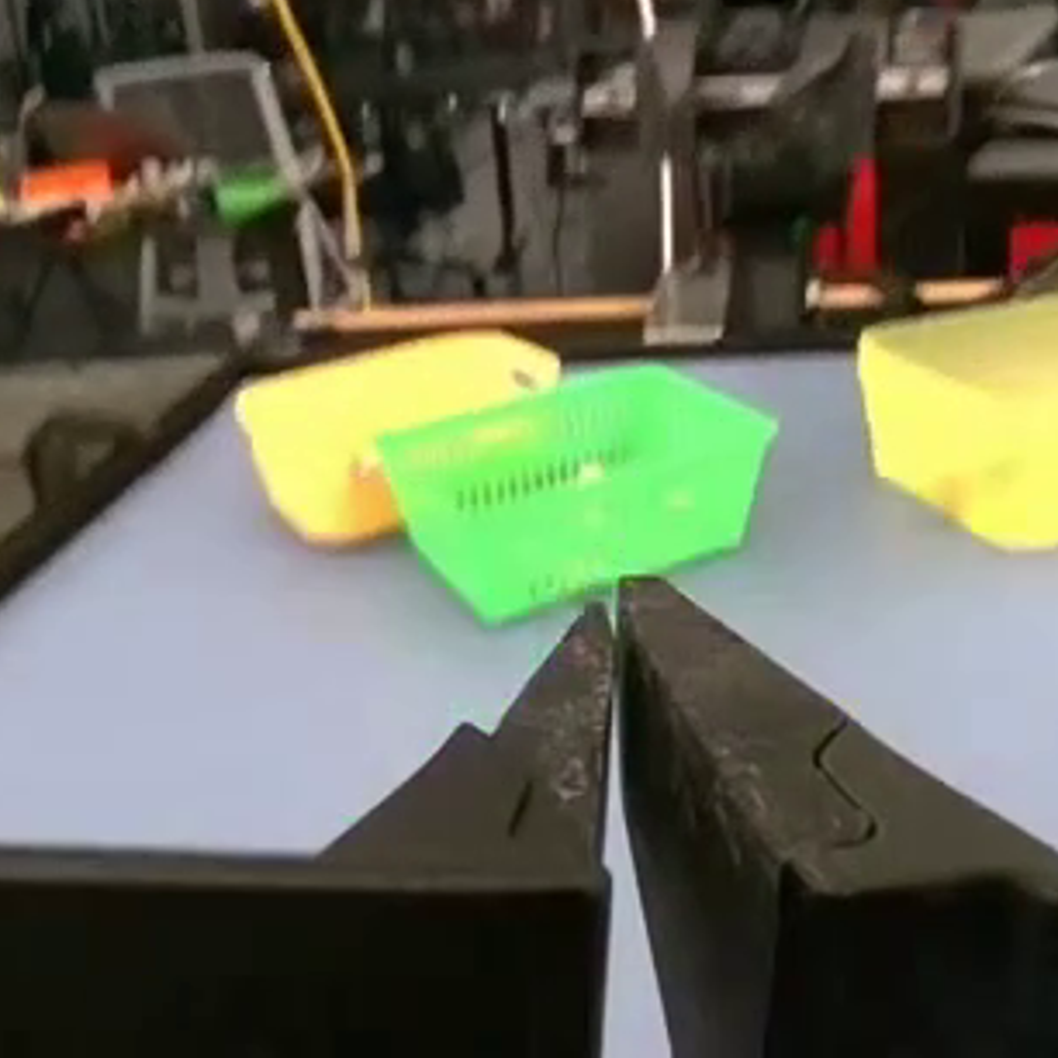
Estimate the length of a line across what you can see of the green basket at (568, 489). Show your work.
True span ≈ 15.8 cm
Opposite edges: (413, 538), (776, 424)
Span in the image = √((776 − 413)² + (538 − 424)²) = 380 px
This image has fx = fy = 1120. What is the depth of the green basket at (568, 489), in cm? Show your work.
Distance = focal length × true span ÷ span in the image = 1120 × 15.8 ÷ 380 = 46.6 cm
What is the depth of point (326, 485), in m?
0.507
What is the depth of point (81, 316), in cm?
325.3
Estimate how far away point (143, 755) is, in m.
0.373
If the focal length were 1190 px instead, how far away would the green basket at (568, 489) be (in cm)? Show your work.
Distance = focal length × true span ÷ span in the image = 1190 × 15.8 ÷ 380 = 49.5 cm
